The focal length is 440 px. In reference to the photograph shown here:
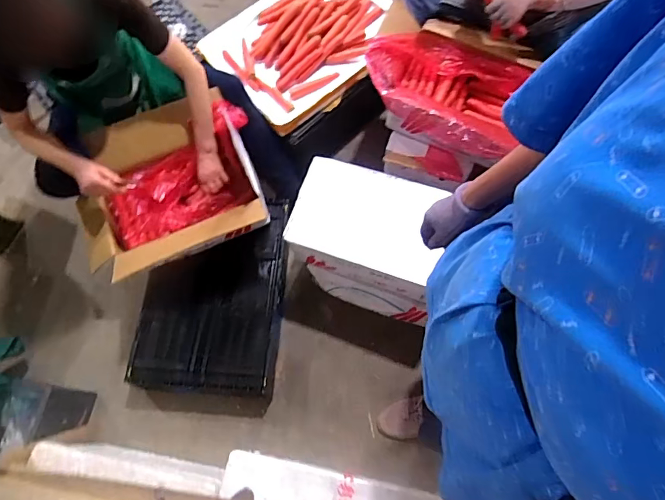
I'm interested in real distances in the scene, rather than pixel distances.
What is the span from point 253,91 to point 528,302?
1.19 m

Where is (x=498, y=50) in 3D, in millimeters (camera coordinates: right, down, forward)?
(470, -564, 1276)

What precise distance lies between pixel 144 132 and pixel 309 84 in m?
0.49

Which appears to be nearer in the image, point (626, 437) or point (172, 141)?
point (626, 437)

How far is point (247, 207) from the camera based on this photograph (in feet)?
3.74

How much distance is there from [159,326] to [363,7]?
1152mm

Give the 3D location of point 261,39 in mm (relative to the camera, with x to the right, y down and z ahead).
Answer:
(-222, -651, 1391)

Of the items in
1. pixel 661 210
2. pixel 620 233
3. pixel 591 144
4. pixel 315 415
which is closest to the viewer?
pixel 661 210

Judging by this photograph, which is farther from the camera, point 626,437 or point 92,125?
point 92,125

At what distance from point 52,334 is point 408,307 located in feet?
3.54

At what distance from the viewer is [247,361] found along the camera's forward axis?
1.18 m

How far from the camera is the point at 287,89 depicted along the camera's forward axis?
52.62 inches

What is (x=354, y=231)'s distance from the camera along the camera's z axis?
3.641ft

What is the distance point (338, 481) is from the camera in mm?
914

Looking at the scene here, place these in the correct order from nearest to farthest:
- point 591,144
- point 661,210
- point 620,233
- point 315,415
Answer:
point 661,210
point 620,233
point 591,144
point 315,415

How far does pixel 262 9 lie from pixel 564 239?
4.654 ft

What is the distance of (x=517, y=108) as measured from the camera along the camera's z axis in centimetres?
41.9

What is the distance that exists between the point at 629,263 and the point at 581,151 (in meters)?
0.07

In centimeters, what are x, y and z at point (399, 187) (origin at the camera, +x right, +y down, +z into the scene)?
(17.1, -15.9, 114.8)

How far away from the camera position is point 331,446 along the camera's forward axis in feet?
3.78

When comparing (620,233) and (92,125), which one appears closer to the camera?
(620,233)

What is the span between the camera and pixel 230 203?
1.23 metres

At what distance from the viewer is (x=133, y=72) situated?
1.24 meters
